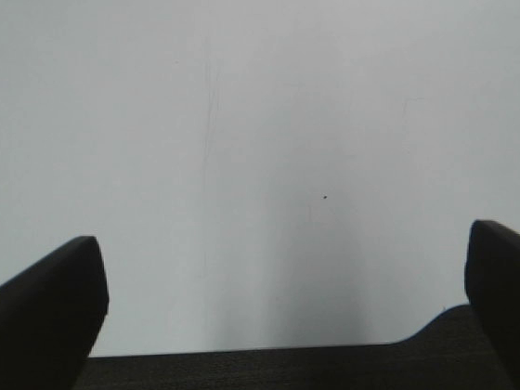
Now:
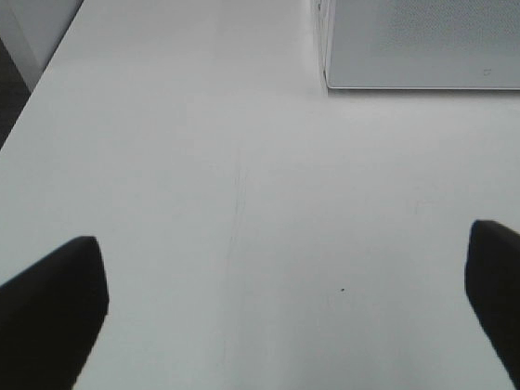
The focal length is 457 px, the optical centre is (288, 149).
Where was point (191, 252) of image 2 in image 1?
[164, 164]
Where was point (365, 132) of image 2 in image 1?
[352, 17]
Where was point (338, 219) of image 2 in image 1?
[321, 123]
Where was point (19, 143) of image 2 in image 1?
out of view
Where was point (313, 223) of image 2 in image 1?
[294, 128]
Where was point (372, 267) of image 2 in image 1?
[356, 175]
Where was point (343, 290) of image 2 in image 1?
[325, 197]
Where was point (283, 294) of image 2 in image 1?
[264, 207]
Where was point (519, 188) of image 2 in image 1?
[516, 82]
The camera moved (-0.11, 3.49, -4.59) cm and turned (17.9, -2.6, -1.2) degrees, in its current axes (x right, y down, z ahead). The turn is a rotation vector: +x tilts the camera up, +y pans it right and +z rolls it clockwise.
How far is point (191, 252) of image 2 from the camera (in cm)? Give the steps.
Same point in image 1: (164, 164)
Lens distortion: small
With the camera's turn undone = (164, 164) rotated by (-17.9, 2.6, 1.2) degrees = (178, 310)
Shift in y = 310 − 252 = 58 px
Pixels from centre = 310 − 149 = 161 px
Depth = (focal length × move down − pixels from centre × move ahead) ÷ shift = (457 × 3.49 − 161 × (-4.59)) ÷ 58 = (1594.93 − (-738.99)) ÷ 58 = 2333.92 ÷ 58 = 40.2 cm
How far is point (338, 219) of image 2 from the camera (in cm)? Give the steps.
Same point in image 1: (321, 123)
Lens distortion: small
With the camera's turn undone = (321, 123) rotated by (-17.9, 2.6, 1.2) degrees = (343, 270)
Shift in y = 270 − 219 = 51 px
Pixels from centre = 270 − 149 = 121 px
Depth = (focal length × move down − pixels from centre × move ahead) ÷ shift = (457 × 3.49 − 121 × (-4.59)) ÷ 51 = (1594.93 − (-555.39)) ÷ 51 = 2150.32 ÷ 51 = 42.2 cm
